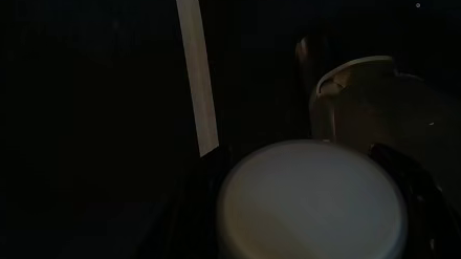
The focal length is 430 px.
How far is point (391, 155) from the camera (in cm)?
9.4
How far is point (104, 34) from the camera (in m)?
0.57
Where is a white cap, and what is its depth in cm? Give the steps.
Location: (312, 228)
Endpoints: (219, 236), (404, 236)
Size in pixels = 404 − 219 = 185 px
True size ≈ 3.2 cm
Distance from the camera = focal length × true size ÷ size in pixels = 430 × 3.2 ÷ 185 = 7.4 cm
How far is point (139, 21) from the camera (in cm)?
56.4
